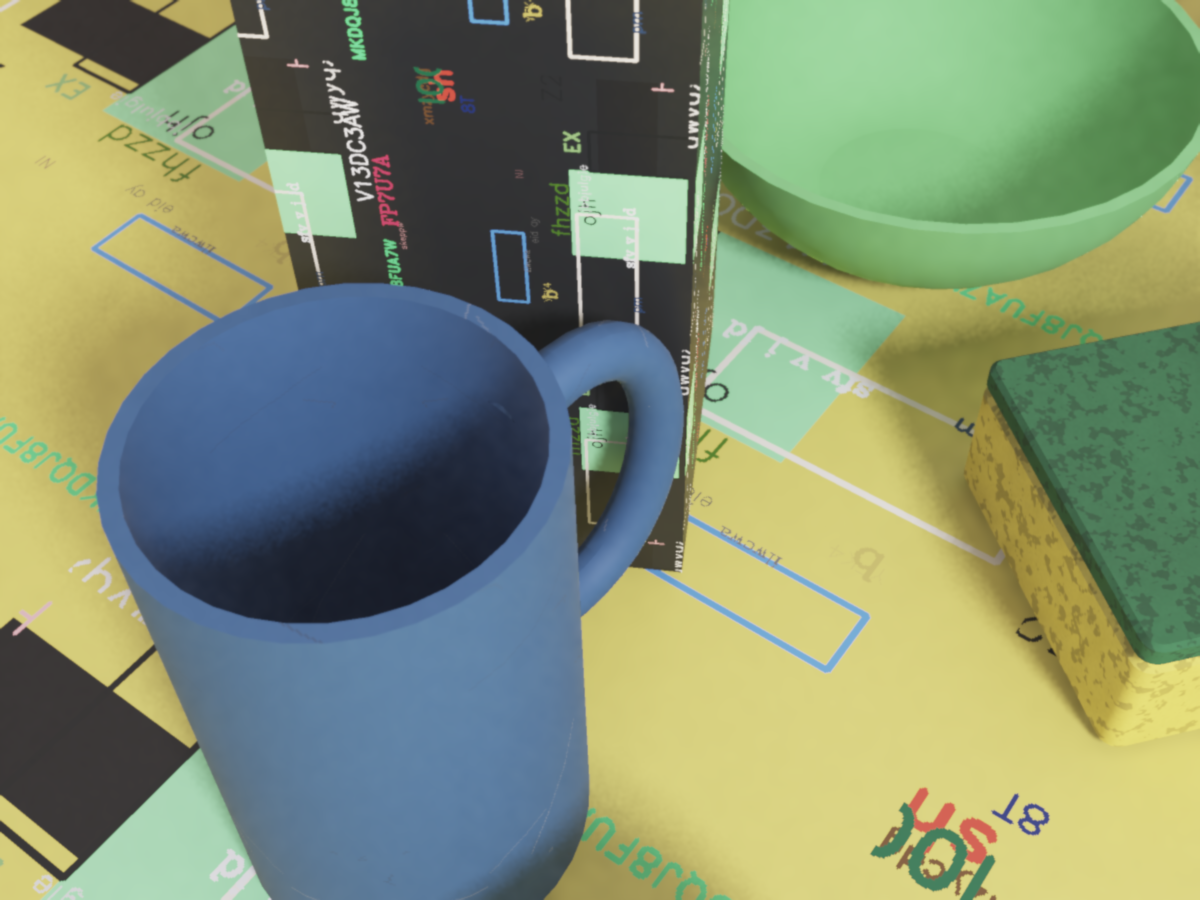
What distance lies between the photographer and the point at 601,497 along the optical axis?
11.83 inches

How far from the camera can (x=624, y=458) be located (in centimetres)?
27.9

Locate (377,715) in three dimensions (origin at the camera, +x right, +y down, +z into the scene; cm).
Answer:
(-3.0, 3.6, 20.2)

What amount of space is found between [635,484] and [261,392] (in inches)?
2.93

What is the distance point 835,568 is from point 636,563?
0.138 ft

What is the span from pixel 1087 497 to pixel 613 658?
0.319ft

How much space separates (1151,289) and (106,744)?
0.862 feet

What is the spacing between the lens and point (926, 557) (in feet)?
1.044

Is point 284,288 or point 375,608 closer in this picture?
point 375,608

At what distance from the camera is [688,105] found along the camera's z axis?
0.741 feet

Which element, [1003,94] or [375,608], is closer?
[375,608]

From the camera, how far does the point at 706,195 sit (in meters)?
0.274

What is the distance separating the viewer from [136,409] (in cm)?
21.3

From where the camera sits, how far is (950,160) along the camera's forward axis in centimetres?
39.7

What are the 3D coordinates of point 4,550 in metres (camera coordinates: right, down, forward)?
(-0.128, 0.022, 0.324)

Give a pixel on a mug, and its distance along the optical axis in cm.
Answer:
(369, 515), 26.7 cm

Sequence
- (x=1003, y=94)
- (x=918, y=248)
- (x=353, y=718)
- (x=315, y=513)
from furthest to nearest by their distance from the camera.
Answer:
(x=1003, y=94) → (x=918, y=248) → (x=315, y=513) → (x=353, y=718)

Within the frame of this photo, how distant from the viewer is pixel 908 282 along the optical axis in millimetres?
345
